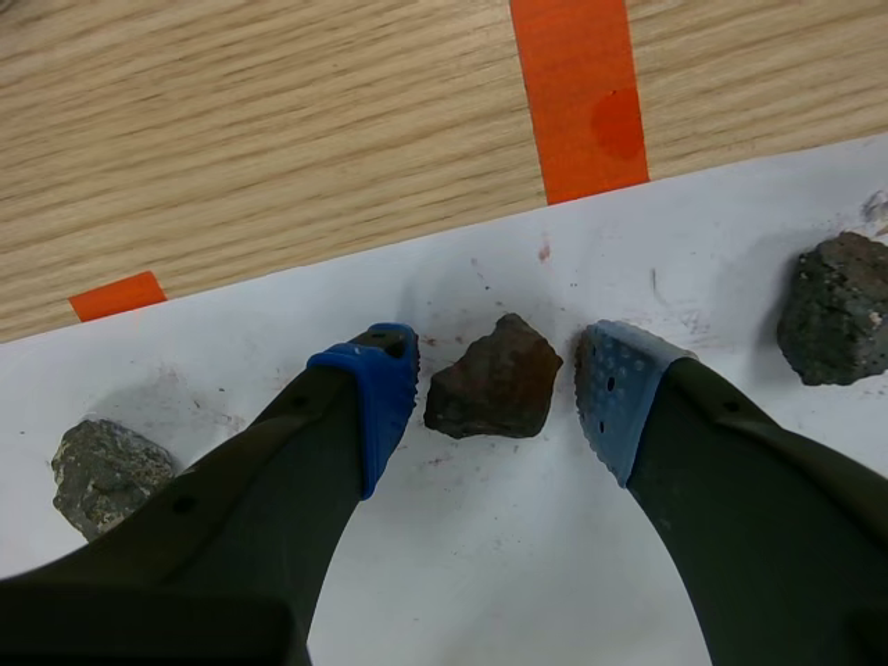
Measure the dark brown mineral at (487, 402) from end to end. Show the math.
True span ~ 3.2 cm
Edge pixels: (449, 435), (551, 348)
Apparent span = sqrt((551 - 449)**2 + (435 - 348)**2) = 134 px
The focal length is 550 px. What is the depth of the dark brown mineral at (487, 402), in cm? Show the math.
Depth = focal length * true span / apparent span = 550 * 3.2 / 134 = 13.1 cm
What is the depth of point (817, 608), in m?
0.070
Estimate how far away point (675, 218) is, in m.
0.108
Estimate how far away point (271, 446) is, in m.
0.085
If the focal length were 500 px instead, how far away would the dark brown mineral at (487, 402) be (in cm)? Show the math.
Depth = focal length * true span / apparent span = 500 * 3.2 / 134 = 11.9 cm
